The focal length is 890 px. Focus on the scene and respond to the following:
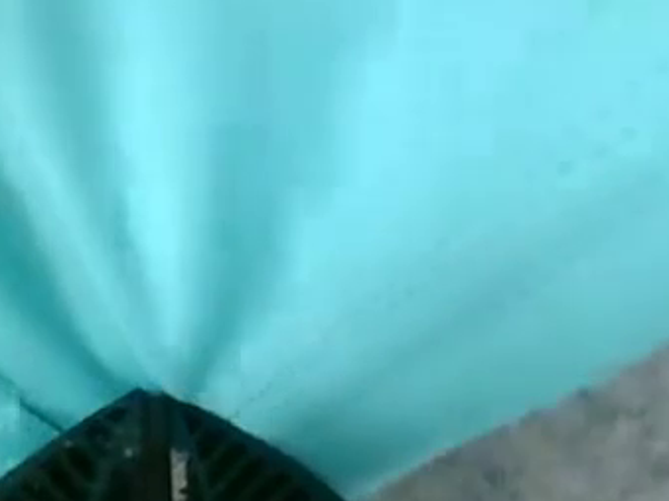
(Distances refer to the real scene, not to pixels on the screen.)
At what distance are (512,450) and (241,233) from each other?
0.151ft

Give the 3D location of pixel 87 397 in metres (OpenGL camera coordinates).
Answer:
(-0.036, -0.021, -0.127)

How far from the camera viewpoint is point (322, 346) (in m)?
0.121

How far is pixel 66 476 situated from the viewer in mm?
105

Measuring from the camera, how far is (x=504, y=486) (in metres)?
0.125

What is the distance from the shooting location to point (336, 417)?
0.122 metres

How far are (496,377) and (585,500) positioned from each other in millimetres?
24

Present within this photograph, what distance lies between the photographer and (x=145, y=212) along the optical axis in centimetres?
11.7

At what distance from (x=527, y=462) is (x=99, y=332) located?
61 mm

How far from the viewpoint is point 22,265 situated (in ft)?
0.395

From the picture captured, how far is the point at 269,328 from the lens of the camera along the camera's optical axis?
0.121 m

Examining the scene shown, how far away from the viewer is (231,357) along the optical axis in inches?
4.84

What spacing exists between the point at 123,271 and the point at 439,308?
4.2cm

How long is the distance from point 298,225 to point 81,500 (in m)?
0.044

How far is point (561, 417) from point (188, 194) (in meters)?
0.056

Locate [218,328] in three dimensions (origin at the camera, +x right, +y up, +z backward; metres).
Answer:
(-0.016, -0.011, -0.122)

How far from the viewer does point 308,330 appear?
0.121 m

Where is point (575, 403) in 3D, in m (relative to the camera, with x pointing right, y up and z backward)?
(0.030, -0.019, -0.117)
